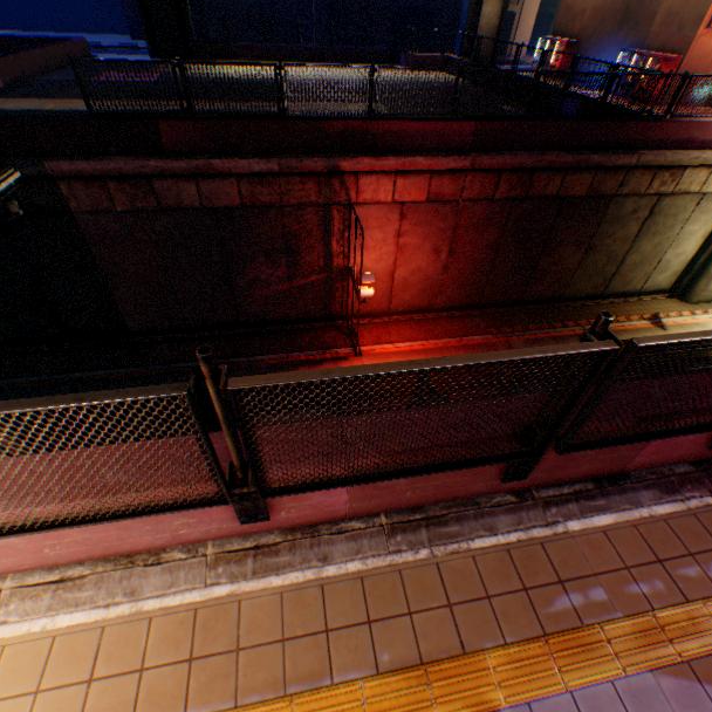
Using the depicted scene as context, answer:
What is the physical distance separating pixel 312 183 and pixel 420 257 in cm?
487

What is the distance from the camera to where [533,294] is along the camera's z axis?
16453 mm

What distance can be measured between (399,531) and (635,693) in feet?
6.62

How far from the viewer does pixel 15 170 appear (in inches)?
386

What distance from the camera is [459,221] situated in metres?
13.4

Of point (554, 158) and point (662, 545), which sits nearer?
point (662, 545)

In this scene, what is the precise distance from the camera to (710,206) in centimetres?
1493

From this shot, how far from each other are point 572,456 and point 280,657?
3.04 m

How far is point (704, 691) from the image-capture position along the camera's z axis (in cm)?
282

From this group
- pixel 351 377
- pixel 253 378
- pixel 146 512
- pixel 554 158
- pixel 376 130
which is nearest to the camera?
pixel 253 378

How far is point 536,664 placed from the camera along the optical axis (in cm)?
290

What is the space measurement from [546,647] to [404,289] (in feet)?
42.8

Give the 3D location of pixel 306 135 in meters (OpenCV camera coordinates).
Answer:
(-1.43, -6.38, 10.80)

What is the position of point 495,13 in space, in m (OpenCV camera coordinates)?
(9.93, -24.29, 26.52)

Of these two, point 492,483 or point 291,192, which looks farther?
point 291,192

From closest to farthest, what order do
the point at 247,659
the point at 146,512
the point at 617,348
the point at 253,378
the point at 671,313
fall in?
the point at 253,378
the point at 617,348
the point at 146,512
the point at 247,659
the point at 671,313

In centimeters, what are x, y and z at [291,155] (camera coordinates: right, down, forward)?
(-192, -596, 1108)

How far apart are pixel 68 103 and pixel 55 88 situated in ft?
11.9

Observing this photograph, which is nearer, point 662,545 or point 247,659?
point 247,659

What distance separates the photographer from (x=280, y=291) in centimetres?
1401

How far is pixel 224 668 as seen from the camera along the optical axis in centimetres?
280

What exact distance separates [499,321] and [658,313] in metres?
7.60

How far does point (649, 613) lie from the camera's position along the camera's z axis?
10.4ft
